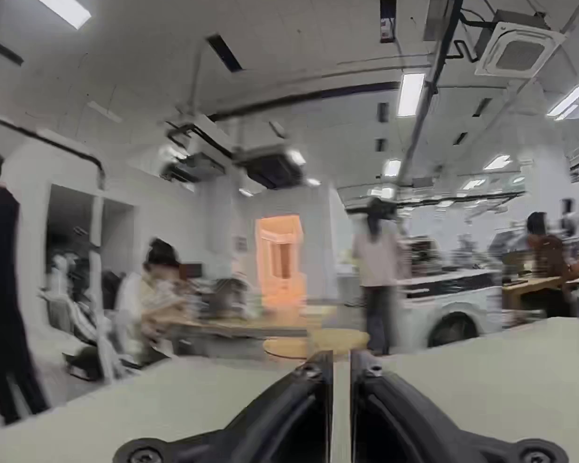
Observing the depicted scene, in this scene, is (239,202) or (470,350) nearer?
(470,350)

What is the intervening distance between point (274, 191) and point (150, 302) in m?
5.63

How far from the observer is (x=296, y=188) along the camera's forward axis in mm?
6750

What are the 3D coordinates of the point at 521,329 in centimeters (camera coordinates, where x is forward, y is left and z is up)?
(85.4, -105.2, -46.6)

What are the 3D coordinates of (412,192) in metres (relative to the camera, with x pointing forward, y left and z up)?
(7.683, -3.792, 1.246)

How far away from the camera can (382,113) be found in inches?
262.85

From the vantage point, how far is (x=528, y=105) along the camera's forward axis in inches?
175.37

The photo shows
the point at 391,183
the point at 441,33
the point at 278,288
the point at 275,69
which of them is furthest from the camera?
the point at 391,183

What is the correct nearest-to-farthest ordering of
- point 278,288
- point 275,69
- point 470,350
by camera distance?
1. point 470,350
2. point 275,69
3. point 278,288

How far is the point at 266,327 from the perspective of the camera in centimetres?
119.7

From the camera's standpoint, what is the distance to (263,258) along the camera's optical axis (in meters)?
6.77

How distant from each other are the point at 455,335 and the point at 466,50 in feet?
12.46

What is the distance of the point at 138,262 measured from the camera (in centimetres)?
443.8

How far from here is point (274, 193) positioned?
22.584 feet

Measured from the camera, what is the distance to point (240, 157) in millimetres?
5598

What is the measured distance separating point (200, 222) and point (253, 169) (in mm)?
1885

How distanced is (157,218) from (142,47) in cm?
343.9

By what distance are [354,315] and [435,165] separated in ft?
18.86

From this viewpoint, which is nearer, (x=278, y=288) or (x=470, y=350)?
(x=470, y=350)

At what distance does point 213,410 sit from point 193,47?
18.785 ft

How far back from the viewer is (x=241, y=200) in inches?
270.23

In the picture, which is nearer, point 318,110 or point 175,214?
point 175,214

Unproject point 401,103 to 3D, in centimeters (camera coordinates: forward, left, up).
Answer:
(368.4, -170.7, 207.2)
